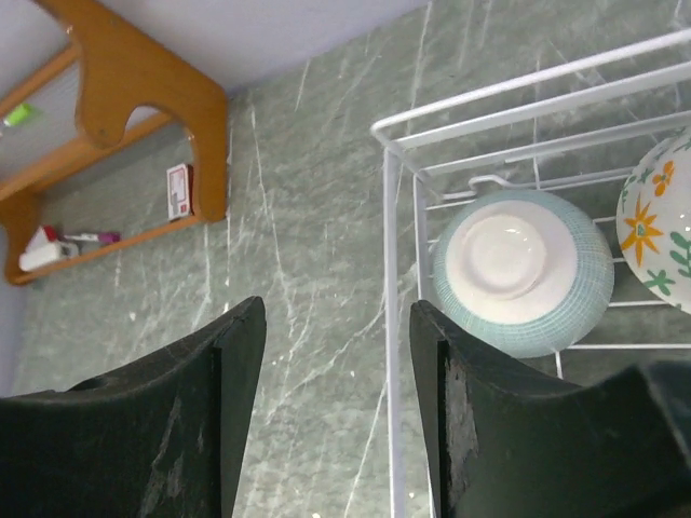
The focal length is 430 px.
The separation between the fingertips and the pale green bowl seen at x=524, y=270 measures 12.7 centimeters.
